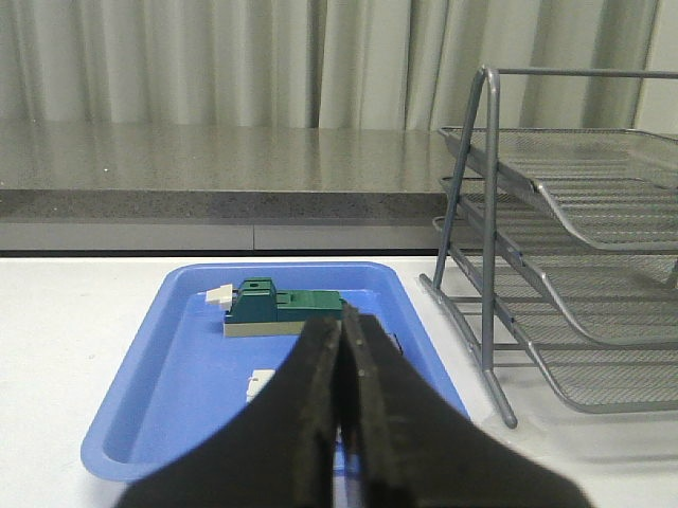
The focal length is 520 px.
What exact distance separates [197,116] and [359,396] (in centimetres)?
126.8

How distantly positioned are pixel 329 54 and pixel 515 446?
1.030 m

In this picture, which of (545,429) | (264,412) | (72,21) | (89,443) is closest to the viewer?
(264,412)

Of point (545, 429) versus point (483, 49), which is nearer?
point (545, 429)

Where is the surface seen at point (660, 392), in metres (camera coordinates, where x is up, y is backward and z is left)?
(-0.135, -0.439, -0.269)

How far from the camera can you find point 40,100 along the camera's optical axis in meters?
1.216

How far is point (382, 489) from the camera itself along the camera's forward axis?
2.46 inches

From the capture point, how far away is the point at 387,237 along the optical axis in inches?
29.23

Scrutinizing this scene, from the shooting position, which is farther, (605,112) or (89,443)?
(605,112)

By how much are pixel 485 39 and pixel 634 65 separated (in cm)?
37.0

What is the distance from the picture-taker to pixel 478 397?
448 millimetres

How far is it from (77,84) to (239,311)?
3.232 ft

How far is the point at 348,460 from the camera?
9.3 cm

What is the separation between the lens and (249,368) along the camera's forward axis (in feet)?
1.544

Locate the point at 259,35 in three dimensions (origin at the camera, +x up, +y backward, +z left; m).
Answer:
(0.455, -1.216, 0.189)

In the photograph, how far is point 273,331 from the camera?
52.2 centimetres

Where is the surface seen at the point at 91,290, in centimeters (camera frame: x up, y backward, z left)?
(-7.0, -61.3, 29.1)

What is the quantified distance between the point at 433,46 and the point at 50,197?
91.2 cm

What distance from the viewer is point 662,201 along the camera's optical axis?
1.486ft

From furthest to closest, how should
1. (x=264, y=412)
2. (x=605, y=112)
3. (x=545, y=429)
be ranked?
(x=605, y=112) → (x=545, y=429) → (x=264, y=412)

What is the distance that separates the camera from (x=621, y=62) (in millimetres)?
1292

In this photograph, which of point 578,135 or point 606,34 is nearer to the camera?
point 578,135

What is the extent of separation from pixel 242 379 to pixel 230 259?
271 millimetres
